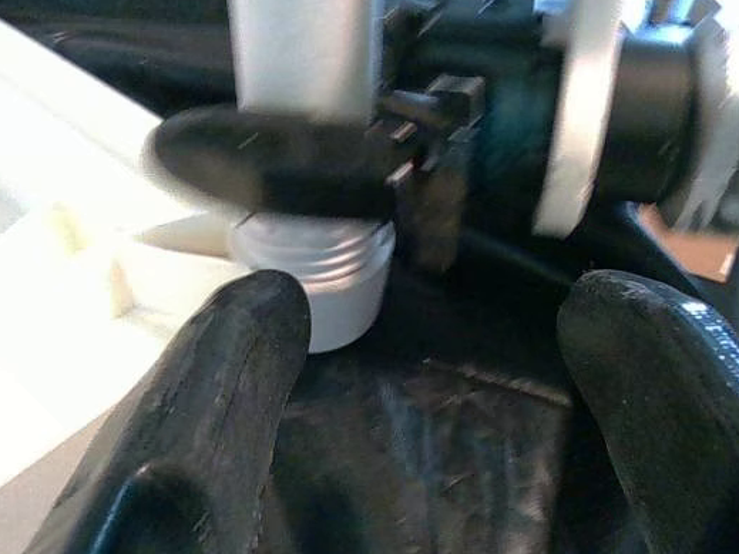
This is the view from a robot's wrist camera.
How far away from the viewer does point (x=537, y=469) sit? Around 6 inches.
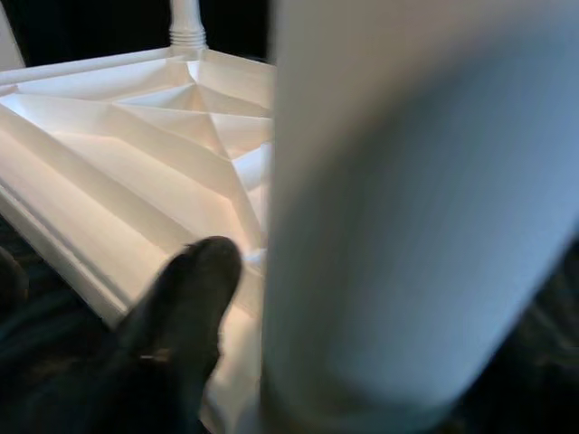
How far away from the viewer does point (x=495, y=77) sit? Around 2 inches.
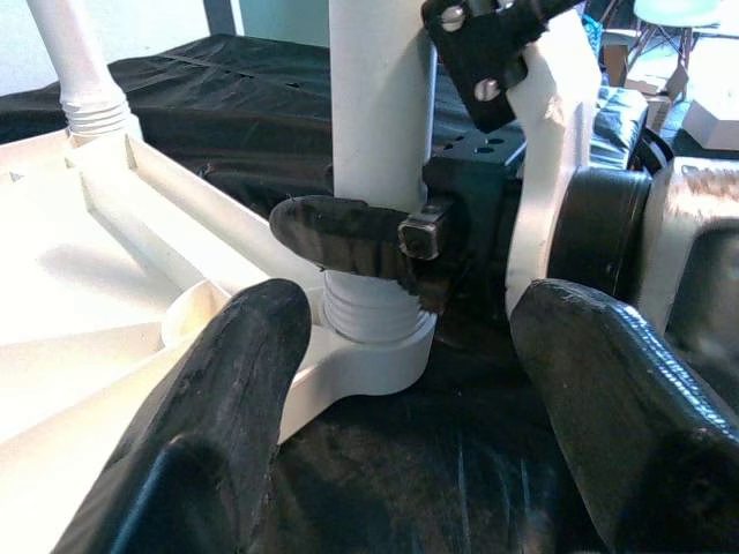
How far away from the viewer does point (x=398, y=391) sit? Around 7 inches.
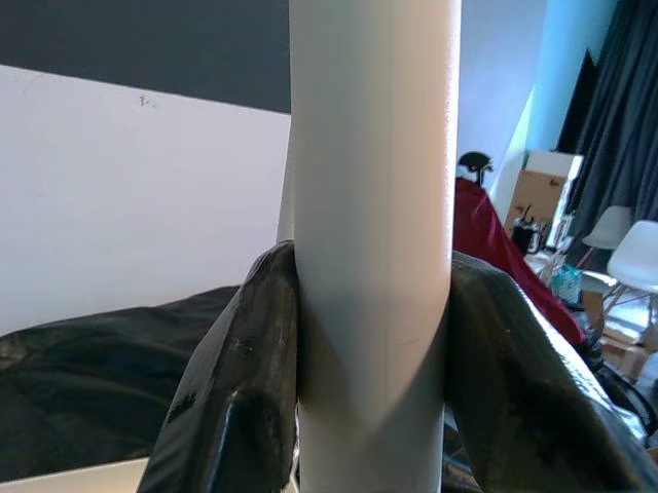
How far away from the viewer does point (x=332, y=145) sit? Around 3 inches.
